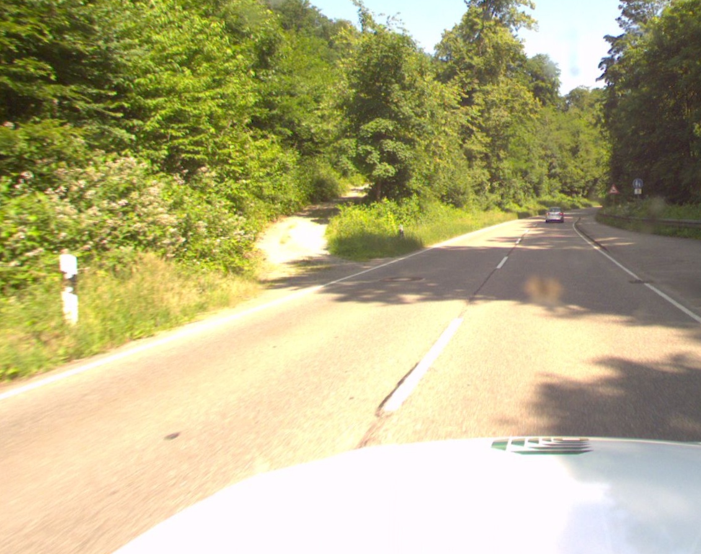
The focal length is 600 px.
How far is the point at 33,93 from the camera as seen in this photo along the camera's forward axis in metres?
12.6

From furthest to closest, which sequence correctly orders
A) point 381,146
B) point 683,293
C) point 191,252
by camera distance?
point 381,146
point 191,252
point 683,293

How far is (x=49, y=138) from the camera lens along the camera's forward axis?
12.5 m

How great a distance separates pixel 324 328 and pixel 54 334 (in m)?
2.90

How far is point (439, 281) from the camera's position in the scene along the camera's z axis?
13.7 metres

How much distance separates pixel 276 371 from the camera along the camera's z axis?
651cm

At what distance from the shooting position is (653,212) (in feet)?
97.9

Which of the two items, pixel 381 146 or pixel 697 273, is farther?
pixel 381 146

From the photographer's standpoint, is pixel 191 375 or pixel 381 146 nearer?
pixel 191 375

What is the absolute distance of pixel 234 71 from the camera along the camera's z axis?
1956cm

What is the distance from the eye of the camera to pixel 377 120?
28119 mm

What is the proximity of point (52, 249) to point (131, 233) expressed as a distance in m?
1.75

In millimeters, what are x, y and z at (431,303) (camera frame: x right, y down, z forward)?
(1422, 463, 10397)

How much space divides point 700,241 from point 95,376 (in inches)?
829

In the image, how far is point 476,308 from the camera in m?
9.64

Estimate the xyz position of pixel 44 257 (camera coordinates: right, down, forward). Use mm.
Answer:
(-4500, -379, 11302)

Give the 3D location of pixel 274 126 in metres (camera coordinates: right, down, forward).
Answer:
(-4.03, -8.68, 37.12)

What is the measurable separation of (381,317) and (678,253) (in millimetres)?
12838

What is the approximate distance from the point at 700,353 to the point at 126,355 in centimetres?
628

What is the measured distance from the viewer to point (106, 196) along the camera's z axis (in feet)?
44.2

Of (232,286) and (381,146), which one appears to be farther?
(381,146)

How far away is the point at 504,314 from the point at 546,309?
2.48ft

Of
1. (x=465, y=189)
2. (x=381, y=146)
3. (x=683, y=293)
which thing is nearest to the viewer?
(x=683, y=293)
